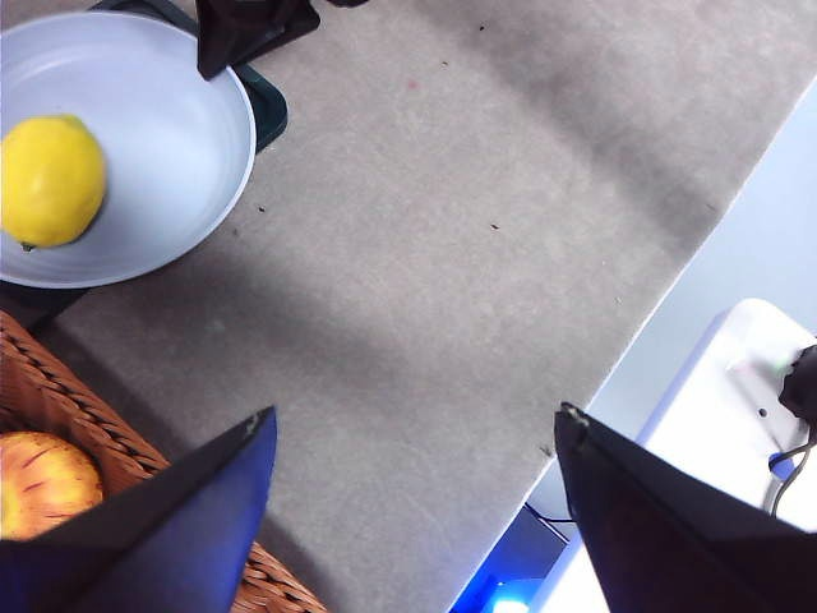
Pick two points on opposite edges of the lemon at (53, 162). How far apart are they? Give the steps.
True size ≈ 7.7 cm
Edge pixels: (53, 115), (53, 245)
Size in the image = 245 - 115 = 130 px
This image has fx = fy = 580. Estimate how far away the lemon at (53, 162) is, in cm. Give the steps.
Depth = focal length * true size / size in the image = 580 * 7.7 / 130 = 34.4 cm
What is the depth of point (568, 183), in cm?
45.2
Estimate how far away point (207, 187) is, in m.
0.391
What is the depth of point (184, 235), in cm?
37.3
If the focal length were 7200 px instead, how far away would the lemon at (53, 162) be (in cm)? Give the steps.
Depth = focal length * true size / size in the image = 7200 * 7.7 / 130 = 426.5 cm
